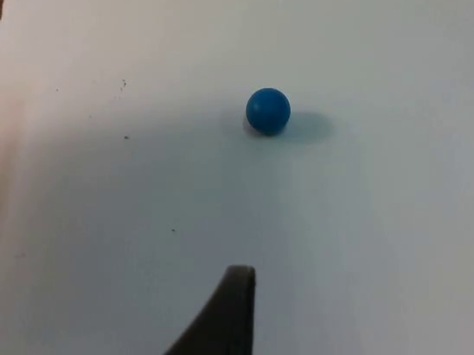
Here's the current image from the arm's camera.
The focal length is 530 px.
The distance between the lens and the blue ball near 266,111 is 466 millimetres.
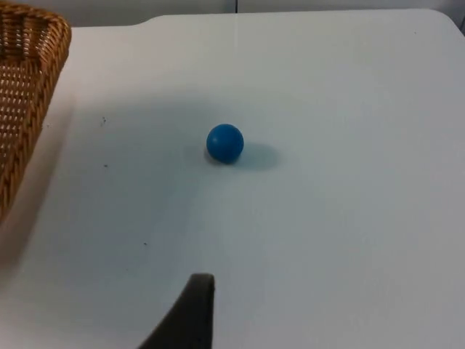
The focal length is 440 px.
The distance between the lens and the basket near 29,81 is 507 millimetres.
